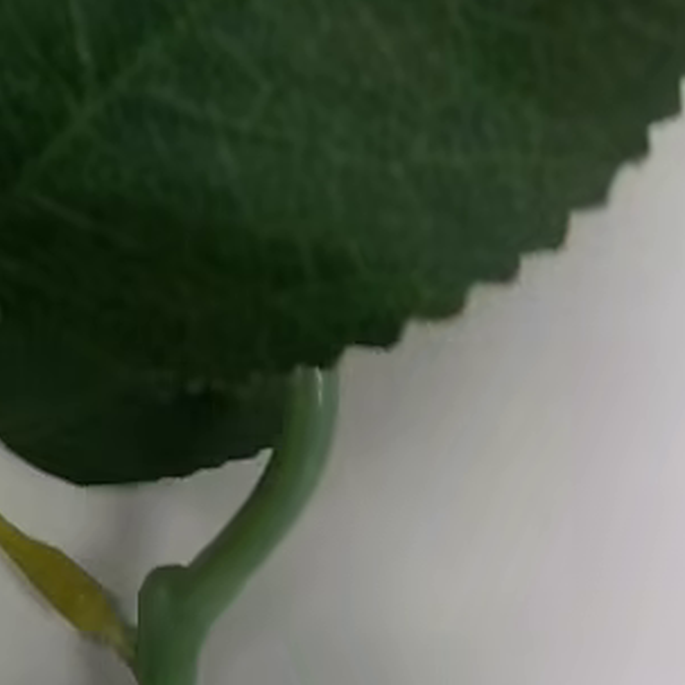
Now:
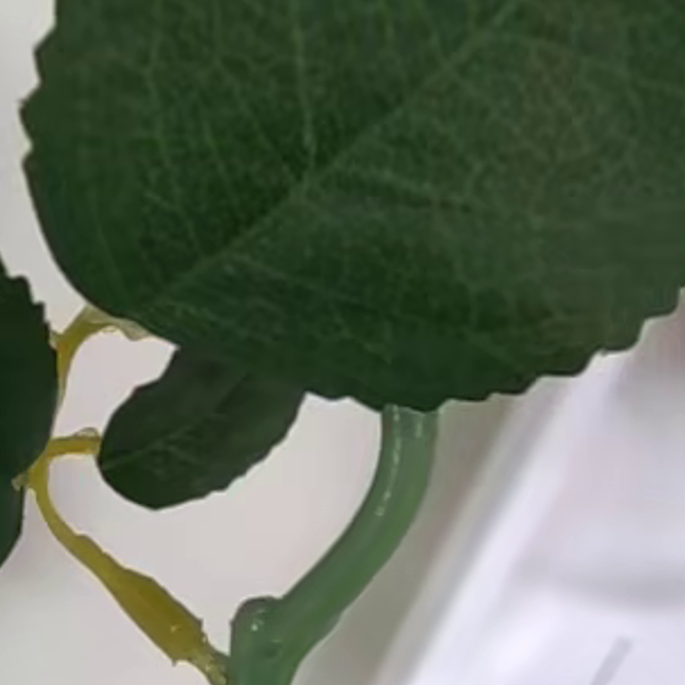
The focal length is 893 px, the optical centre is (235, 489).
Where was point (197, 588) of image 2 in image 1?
out of view
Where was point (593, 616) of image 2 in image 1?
out of view
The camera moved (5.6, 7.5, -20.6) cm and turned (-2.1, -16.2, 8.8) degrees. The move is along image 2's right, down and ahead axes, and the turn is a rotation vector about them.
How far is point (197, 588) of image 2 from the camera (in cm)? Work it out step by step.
Same point in image 1: out of view, so can't triangulate
Depth by eye ≈ 32.0 cm
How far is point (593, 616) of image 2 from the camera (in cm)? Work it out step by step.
Same point in image 1: out of view, so can't triangulate
Depth by eye ≈ 30.2 cm
